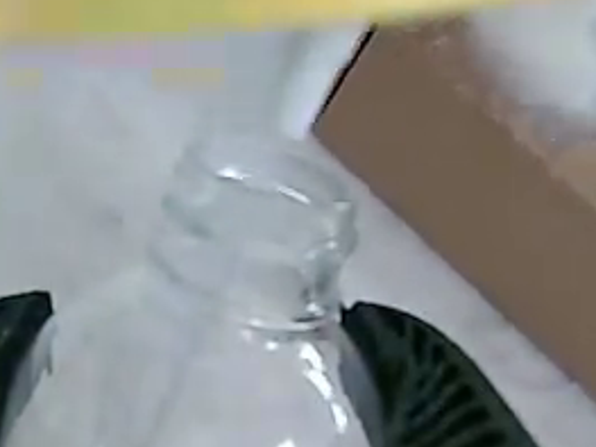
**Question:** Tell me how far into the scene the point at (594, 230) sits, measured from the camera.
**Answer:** 231 mm

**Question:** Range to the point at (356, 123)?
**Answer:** 266 mm

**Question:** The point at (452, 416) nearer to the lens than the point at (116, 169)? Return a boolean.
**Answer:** true

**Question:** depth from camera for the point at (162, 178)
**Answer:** 270 mm

